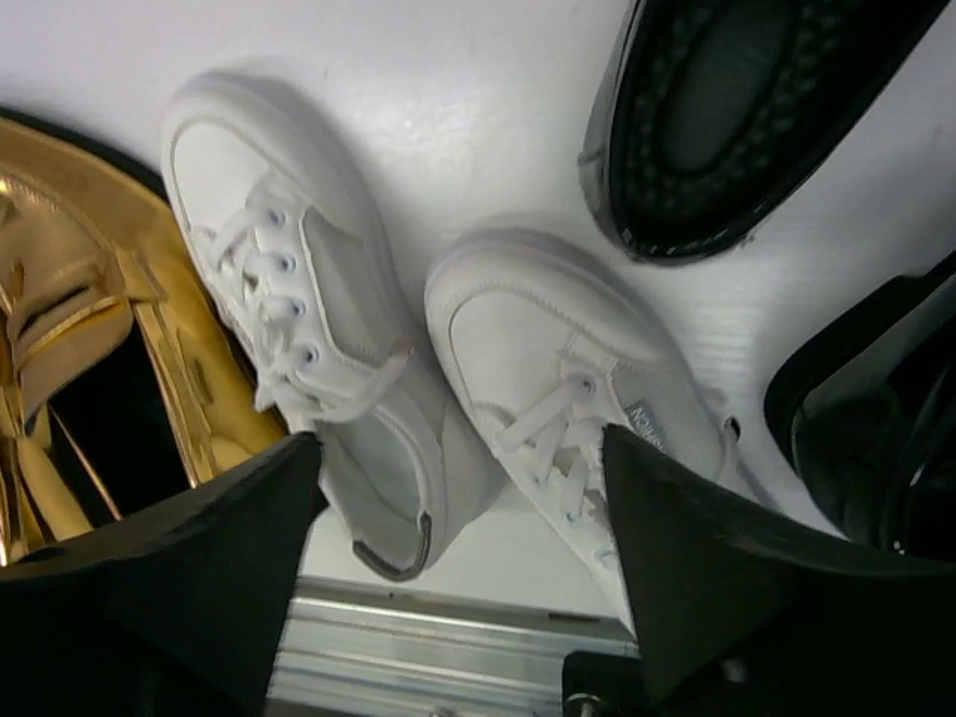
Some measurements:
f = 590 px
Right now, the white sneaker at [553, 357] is four inches from the gripper tips.
